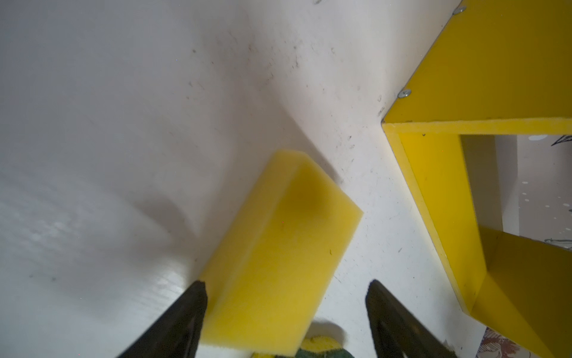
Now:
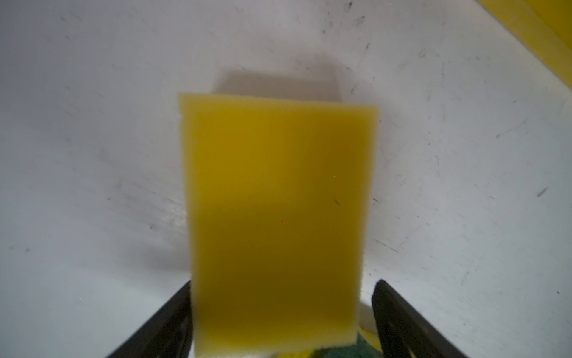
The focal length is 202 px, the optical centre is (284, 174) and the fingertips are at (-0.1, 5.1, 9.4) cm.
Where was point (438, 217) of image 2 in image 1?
[361, 261]
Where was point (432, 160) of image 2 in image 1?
[365, 227]
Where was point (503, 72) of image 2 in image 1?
[396, 187]
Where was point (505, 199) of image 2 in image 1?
[387, 252]
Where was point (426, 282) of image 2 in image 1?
[349, 302]
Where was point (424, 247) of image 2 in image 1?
[353, 279]
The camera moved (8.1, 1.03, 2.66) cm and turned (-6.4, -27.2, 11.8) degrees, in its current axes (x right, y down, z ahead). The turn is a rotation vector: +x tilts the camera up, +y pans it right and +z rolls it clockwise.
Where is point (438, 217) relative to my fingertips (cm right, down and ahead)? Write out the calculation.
Match in image 1: (361, 261)
Lens distortion: small
With the camera's turn undone = (361, 261) rotated by (6.4, 27.2, -11.8) degrees = (524, 229)
Shift in x = 524 - 438 = 86 px
Pixels from centre = 524 - 284 = 240 px
Depth = (focal length · move right - pixels from centre · move ahead) / shift = (202 · 8.1 - 240 · 2.66) / 86 = (1636.2 - 638.4) / 86 = 997.8 / 86 = 11.6 cm
Right of the camera ≈ 8.8 cm
Down from the camera ≈ 2.3 cm
Offset = (right, down, depth) - fingertips = (8.8, 2.3, 11.6) - (-0.1, 5.1, 9.4) = (8.9, -2.8, 2.2) cm
Between the fingers? no
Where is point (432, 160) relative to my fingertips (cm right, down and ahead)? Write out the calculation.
Match in image 1: (365, 227)
Lens distortion: small
With the camera's turn undone = (365, 227) rotated by (6.4, 27.2, -11.8) degrees = (524, 183)
Shift in x = 524 - 432 = 92 px
Pixels from centre = 524 - 284 = 240 px
Depth = (focal length · move right - pixels from centre · move ahead) / shift = (202 · 8.1 - 240 · 2.66) / 92 = (1636.2 - 638.4) / 92 = 997.8 / 92 = 10.8 cm
Right of the camera = (x - centre x) · depth / focal length = (432 - 284) · 10.8 / 202 = 7.9 cm
Down from the camera = (y - centre y) · depth / focal length = (160 - 174) · 10.8 / 202 = -0.7 cm
Offset = (right, down, depth) - fingertips = (7.9, -0.7, 10.8) - (-0.1, 5.1, 9.4) = (8.0, -5.8, 1.4) cm
Between the fingers? no
